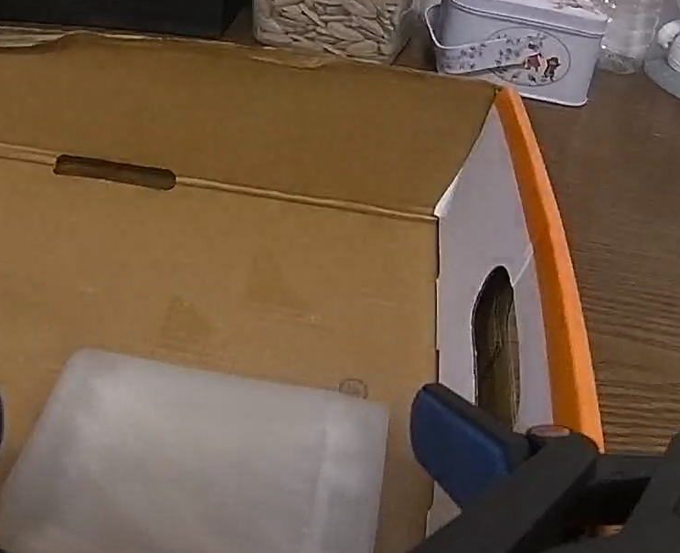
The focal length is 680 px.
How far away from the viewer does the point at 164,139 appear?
0.28 metres

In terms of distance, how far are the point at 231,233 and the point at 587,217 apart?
176 millimetres

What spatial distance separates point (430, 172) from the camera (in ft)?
0.92

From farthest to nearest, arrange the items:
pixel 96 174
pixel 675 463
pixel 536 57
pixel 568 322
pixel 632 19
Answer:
pixel 632 19, pixel 536 57, pixel 96 174, pixel 568 322, pixel 675 463

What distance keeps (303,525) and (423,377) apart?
0.09m

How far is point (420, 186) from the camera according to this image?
287mm

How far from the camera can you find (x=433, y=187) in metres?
0.29

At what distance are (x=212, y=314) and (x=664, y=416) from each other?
175 millimetres

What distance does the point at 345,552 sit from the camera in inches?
6.03

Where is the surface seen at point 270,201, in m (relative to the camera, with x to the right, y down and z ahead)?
(-0.030, -0.032, 0.293)

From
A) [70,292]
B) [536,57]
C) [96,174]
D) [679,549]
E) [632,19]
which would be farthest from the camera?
[632,19]

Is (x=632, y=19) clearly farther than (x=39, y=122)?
Yes

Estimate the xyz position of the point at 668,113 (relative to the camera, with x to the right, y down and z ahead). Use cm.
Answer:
(24.4, -11.1, 44.4)

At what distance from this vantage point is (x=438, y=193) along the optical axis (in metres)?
0.29

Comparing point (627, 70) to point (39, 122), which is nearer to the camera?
point (39, 122)

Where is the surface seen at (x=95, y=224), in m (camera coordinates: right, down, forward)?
(-0.101, -0.021, 0.268)

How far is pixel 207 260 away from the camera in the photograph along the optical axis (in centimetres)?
26.2

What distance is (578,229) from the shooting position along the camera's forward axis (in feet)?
1.04

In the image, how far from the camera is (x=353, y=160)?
0.28m

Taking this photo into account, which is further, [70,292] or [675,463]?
[70,292]

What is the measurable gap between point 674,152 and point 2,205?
0.39 m

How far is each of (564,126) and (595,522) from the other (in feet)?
1.14

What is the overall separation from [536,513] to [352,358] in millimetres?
162
